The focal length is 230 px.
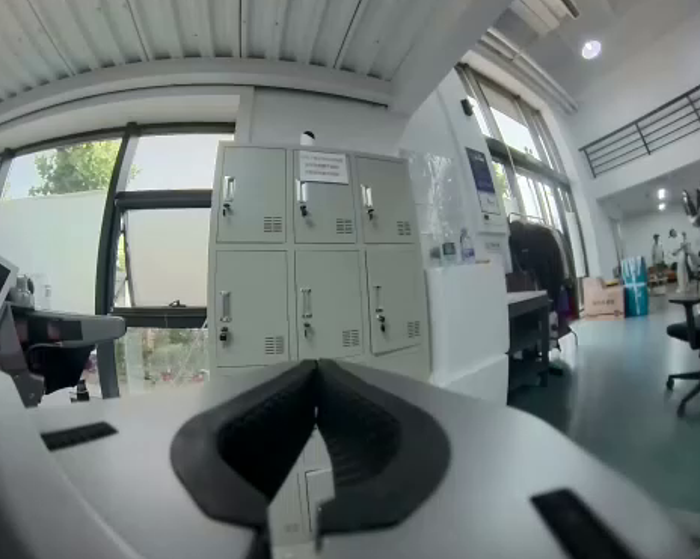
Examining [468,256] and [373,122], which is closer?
[468,256]

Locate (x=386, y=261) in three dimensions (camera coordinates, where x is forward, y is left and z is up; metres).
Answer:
(0.975, -0.158, 0.075)

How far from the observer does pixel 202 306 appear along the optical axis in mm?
1341

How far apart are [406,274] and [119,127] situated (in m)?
2.408

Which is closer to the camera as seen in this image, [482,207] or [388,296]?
[388,296]

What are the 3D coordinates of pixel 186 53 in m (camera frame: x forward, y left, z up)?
(0.888, 1.125, 1.602)

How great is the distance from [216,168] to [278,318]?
646mm

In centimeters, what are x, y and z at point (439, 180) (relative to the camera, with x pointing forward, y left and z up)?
(121.9, -53.3, 55.9)

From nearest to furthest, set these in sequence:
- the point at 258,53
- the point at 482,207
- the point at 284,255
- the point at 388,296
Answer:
the point at 284,255 → the point at 388,296 → the point at 258,53 → the point at 482,207

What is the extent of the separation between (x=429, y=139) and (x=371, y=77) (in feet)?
2.390

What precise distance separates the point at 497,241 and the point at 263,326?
2.106 metres

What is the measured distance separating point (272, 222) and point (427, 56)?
5.175 ft

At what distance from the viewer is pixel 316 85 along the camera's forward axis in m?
1.317

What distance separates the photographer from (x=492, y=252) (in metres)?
1.923

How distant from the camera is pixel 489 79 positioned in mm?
2930

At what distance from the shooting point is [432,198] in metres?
1.174

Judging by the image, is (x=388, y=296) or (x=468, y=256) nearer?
(x=388, y=296)

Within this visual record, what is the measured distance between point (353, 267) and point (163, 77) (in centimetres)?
184.4

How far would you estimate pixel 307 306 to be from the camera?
0.840 metres

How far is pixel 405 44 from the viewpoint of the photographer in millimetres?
1163

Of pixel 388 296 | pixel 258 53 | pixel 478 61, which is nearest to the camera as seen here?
pixel 388 296

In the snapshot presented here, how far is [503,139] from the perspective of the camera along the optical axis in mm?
2634

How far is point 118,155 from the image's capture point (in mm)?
1050
